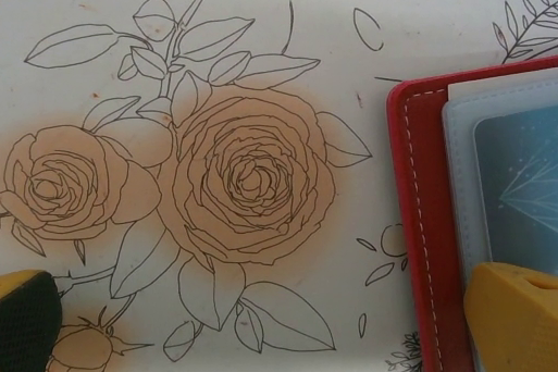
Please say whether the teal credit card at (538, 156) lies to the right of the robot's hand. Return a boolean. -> true
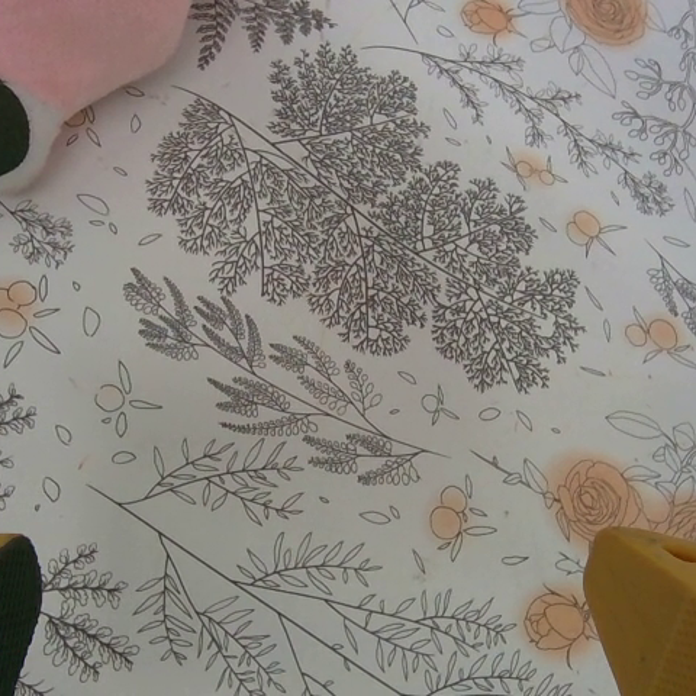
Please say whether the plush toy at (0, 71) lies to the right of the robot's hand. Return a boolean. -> false
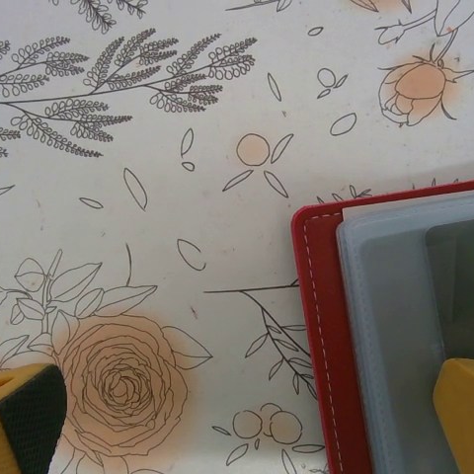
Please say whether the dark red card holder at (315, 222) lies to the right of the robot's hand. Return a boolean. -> true
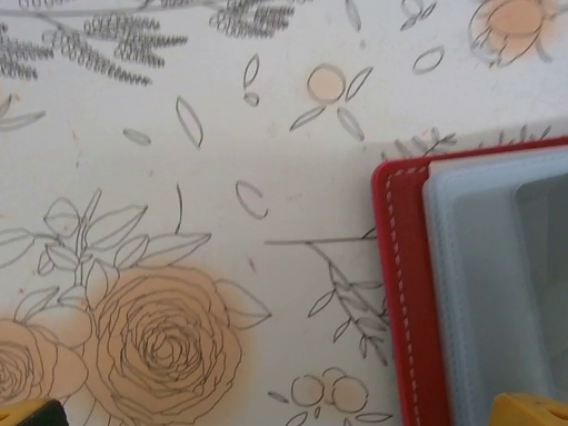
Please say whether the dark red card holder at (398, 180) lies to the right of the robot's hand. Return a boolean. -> true
